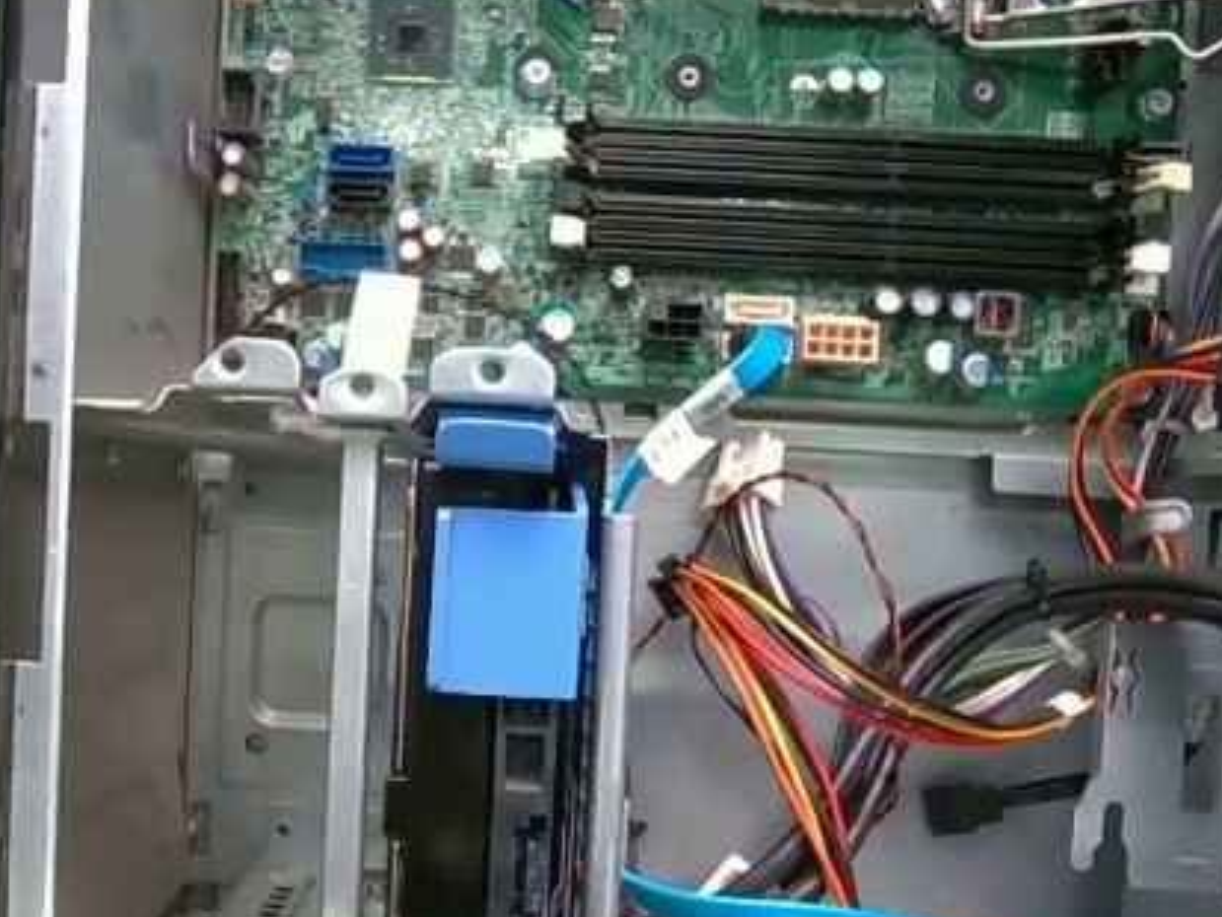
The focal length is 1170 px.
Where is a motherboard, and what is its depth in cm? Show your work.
Position in the image: (616, 78)
Edge pixels: (225, 88), (1177, 126)
Apparent size = √((1177 − 225)² + (126 − 88)²) = 953 px
Actual size ≈ 24.1 cm
Depth = focal length × actual size / apparent size = 1170 × 24.1 / 953 = 29.6 cm
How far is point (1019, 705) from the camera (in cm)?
29.5
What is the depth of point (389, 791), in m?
0.168
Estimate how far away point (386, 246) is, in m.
0.294
